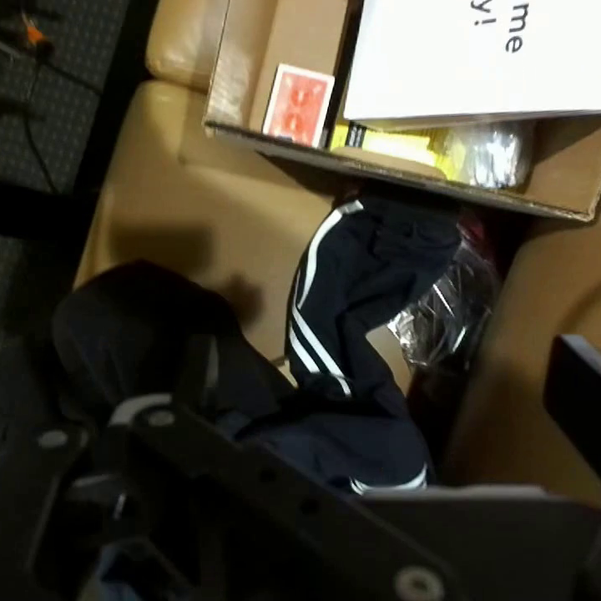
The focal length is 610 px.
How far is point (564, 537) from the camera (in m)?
0.088
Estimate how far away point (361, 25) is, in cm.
62.7
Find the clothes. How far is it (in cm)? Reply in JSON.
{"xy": [352, 439], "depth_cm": 51.4}
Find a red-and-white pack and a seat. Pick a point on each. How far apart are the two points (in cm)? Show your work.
Red-and-white pack: pixel (298, 104), depth ≈ 70.7 cm
Seat: pixel (226, 193), depth ≈ 74.9 cm
Difference across the image ≈ 12.8 cm
Depth difference = 74.9 − 70.7 = 4.2 cm
Straight-line distance = √(difference across the image² + depth difference²) = √(12.8² + 4.2²) = 13.5 cm
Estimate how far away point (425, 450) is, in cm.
51.8
